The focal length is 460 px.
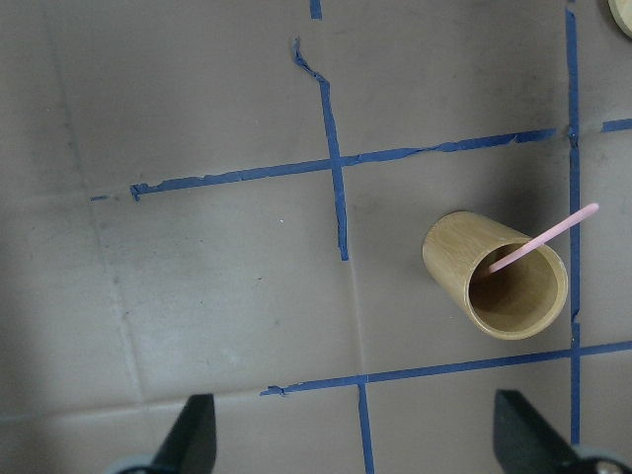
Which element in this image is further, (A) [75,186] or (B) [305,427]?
(B) [305,427]

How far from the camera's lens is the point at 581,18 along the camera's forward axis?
16.72 inches

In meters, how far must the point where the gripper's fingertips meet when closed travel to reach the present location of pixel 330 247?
0.314

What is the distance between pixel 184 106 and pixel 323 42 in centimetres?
14.6

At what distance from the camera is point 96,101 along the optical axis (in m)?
0.438

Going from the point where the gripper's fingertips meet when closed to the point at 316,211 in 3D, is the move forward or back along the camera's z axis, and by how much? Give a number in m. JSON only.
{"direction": "forward", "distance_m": 0.303}

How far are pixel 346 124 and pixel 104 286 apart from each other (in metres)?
0.302

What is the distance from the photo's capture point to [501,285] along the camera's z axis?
0.432m

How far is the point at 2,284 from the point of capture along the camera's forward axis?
0.478 m

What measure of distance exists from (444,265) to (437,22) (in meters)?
0.226

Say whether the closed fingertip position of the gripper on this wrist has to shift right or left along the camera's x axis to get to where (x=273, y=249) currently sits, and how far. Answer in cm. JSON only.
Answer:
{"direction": "left", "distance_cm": 6.1}

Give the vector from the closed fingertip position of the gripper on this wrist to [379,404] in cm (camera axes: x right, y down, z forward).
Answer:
(5.4, 13.1, 35.0)

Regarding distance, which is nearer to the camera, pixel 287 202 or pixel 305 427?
pixel 287 202

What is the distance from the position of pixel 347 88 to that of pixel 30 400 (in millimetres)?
484

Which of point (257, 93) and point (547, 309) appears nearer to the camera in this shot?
point (547, 309)

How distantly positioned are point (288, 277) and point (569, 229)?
29.3cm

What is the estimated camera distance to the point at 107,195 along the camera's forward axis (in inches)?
18.03

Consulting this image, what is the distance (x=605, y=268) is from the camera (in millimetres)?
477

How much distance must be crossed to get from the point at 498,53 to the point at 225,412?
46.8cm

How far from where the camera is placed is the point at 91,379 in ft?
1.647

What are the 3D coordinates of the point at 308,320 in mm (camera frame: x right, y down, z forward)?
(-14, 93, 488)

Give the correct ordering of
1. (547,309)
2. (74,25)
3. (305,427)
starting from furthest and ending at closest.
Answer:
1. (305,427)
2. (74,25)
3. (547,309)

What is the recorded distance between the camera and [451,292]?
0.385m

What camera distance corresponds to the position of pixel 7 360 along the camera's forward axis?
1.630 ft

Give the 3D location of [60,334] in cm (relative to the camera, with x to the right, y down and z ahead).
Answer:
(-28.1, 10.8, 49.0)

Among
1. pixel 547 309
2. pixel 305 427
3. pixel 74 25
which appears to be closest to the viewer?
pixel 547 309

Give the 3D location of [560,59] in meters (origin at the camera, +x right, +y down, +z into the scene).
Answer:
(0.227, -0.166, 0.433)
